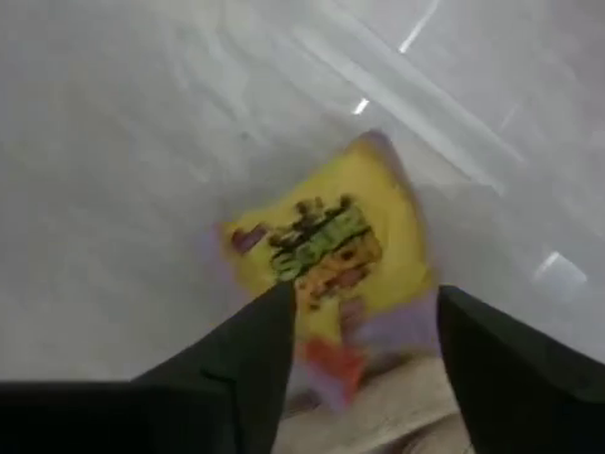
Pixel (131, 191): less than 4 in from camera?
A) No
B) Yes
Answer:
A) No
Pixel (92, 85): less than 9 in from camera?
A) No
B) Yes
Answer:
B) Yes
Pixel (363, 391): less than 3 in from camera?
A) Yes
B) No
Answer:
B) No
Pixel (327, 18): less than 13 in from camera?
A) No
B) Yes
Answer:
B) Yes
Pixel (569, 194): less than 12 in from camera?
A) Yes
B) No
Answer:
A) Yes
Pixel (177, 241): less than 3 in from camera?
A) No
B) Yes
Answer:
A) No
